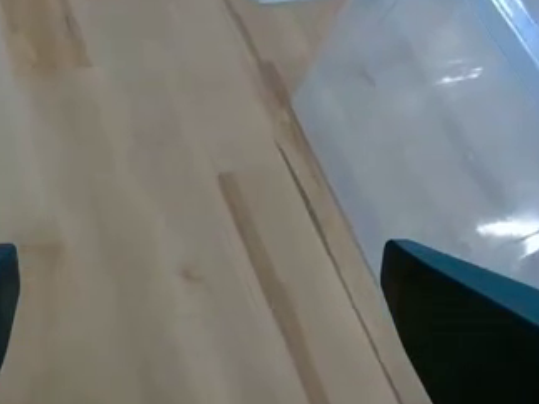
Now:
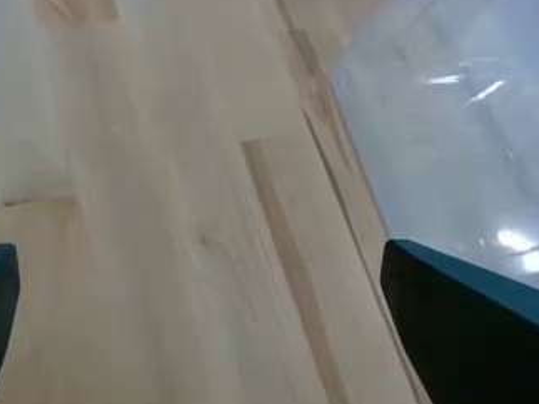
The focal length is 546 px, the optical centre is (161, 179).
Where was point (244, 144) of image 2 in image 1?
[220, 177]
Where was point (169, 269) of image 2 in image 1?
[154, 305]
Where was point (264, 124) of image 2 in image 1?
[238, 155]
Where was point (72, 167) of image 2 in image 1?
[55, 213]
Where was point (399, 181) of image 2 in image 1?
[372, 200]
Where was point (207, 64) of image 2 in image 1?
[179, 102]
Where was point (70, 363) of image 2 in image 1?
out of view
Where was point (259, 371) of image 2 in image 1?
[248, 397]
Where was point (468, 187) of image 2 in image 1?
[433, 205]
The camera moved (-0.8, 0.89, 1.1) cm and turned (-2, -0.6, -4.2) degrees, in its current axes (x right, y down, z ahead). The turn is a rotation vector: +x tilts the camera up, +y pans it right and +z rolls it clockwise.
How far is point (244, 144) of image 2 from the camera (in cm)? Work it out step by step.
In image 1: (220, 177)
Lens distortion: small
With the camera's turn undone = (220, 177) rotated by (2, 0.6, 4.2) degrees = (227, 162)
Shift in y = 162 - 144 = 18 px
Pixels from centre = 162 - 179 = -17 px
Depth = (focal length * move down - pixels from centre * move ahead) / shift = (546 * 0.89 - (-17) * 1.1) / 18 = (485.94 - (-18.7)) / 18 = 504.64 / 18 = 28.0 cm
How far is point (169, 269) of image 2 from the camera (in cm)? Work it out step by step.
In image 1: (154, 305)
Lens distortion: small
With the camera's turn undone = (154, 305) rotated by (2, 0.6, 4.2) degrees = (151, 284)
Shift in x = 151 - 169 = -18 px
Pixels from centre = 151 - 161 = -10 px
Depth = (focal length * move right - pixels from centre * move ahead) / shift = (546 * (-0.8) - (-10) * 1.1) / (-18) = (-436.8 - (-11)) / (-18) = -425.8 / (-18) = 23.7 cm
